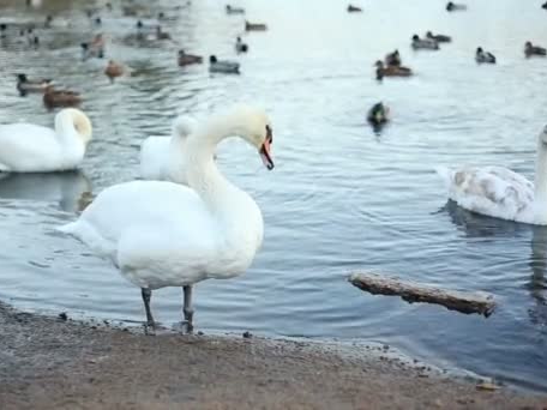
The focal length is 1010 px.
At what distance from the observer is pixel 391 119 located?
2013cm

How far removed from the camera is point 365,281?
9.90 m

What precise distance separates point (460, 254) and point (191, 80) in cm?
1687

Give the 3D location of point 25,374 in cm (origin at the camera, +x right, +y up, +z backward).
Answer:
(-176, -121, -715)

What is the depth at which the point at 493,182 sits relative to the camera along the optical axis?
1331 cm

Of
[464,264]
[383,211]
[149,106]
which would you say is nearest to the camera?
[464,264]

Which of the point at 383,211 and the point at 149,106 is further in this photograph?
the point at 149,106

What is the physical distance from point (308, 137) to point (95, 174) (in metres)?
4.12

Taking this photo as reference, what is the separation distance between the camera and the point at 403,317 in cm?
896

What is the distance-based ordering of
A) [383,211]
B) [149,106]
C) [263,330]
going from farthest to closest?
[149,106] → [383,211] → [263,330]

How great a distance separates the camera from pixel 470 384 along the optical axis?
729 cm

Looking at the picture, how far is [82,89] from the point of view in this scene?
1057 inches

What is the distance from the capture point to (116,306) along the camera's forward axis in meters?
9.49

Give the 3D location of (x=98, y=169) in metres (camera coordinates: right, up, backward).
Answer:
(-2.88, 0.58, -16.65)

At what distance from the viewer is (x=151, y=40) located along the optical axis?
1542 inches

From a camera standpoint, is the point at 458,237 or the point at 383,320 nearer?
the point at 383,320

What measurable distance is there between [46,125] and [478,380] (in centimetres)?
1565

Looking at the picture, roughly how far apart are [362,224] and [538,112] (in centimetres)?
885

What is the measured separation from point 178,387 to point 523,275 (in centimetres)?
488

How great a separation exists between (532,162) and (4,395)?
11.2 m

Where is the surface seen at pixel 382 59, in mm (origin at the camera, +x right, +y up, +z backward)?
(3275, 4400, -30648)

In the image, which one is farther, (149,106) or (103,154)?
(149,106)

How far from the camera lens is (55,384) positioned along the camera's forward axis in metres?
6.91
